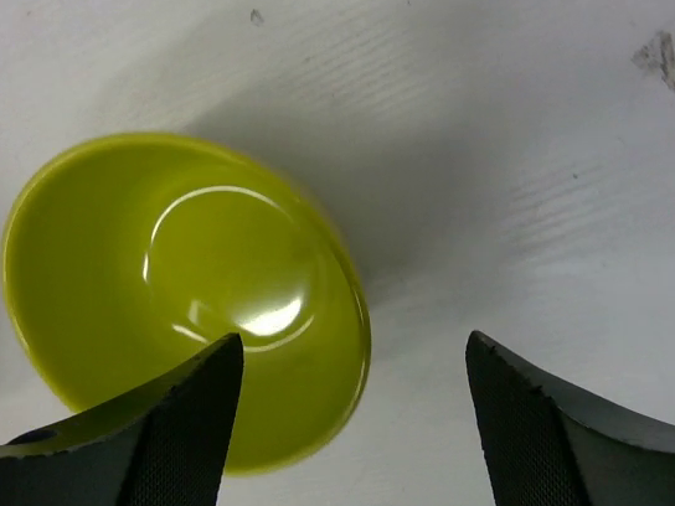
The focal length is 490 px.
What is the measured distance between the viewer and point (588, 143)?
0.495 feet

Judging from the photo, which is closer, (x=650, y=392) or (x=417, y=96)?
(x=417, y=96)

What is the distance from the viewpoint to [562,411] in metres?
0.08

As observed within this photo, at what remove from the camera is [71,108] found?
18.0cm

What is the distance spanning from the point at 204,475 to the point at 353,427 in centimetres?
11.1

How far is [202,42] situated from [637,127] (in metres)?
0.14

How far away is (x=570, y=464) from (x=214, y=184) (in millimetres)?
140

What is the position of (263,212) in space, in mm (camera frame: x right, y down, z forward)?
(-26, -14, 175)

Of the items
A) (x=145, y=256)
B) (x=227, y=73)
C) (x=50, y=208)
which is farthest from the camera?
(x=145, y=256)

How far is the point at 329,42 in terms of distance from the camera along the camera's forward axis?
0.508ft

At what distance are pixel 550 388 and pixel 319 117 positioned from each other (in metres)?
0.11

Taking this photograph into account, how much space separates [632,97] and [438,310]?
3.67 inches

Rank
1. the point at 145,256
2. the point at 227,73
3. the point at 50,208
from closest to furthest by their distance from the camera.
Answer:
the point at 50,208 < the point at 227,73 < the point at 145,256

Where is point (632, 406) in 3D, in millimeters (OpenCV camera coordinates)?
(115, 59, 181)

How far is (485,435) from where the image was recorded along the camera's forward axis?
0.12 m

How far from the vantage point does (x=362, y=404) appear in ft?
0.67

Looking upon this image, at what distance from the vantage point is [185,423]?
0.10 meters

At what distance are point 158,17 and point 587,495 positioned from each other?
6.84 inches

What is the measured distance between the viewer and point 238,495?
0.24 metres

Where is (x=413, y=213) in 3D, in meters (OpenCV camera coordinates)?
(0.027, -0.013, 0.169)

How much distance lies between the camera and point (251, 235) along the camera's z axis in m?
0.18

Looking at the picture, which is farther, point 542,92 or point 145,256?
point 145,256

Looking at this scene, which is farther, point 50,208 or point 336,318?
point 336,318
